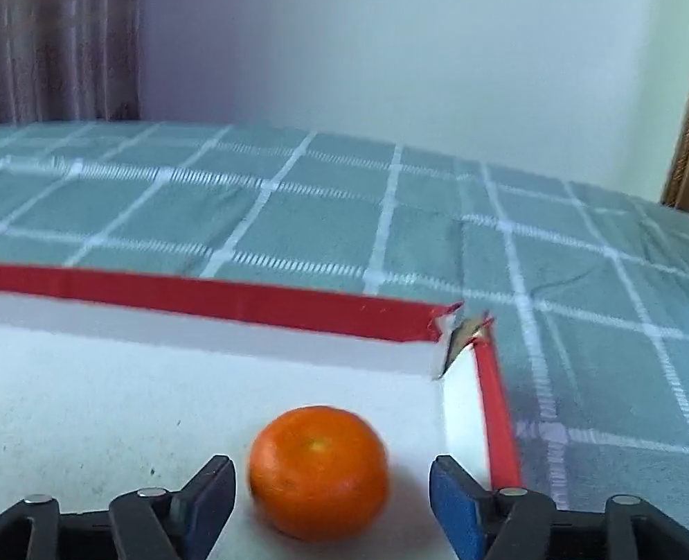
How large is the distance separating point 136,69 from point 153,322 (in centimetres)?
120.8

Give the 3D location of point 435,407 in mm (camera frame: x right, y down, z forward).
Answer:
(38, 52, 208)

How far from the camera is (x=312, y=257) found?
31.3 cm

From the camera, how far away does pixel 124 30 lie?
1121mm

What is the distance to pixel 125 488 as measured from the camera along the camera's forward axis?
15.9cm

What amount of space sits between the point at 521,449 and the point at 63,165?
1.435 feet

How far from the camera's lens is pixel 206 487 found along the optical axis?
0.101m

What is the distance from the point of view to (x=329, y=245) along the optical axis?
32.7 centimetres

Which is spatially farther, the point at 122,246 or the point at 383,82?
the point at 383,82

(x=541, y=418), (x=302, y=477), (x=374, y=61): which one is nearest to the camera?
(x=302, y=477)

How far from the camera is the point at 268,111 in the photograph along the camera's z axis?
3.680 feet

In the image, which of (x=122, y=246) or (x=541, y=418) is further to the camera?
(x=122, y=246)

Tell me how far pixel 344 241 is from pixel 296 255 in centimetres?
3.6

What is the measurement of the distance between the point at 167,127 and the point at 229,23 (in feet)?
2.179

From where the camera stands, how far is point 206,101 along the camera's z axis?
3.827 ft

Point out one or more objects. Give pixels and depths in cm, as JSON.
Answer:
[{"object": "tray", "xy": [173, 294], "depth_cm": 21.6}]

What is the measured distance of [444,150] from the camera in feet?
3.288

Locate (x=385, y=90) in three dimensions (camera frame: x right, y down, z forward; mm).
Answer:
(83, -384, 997)
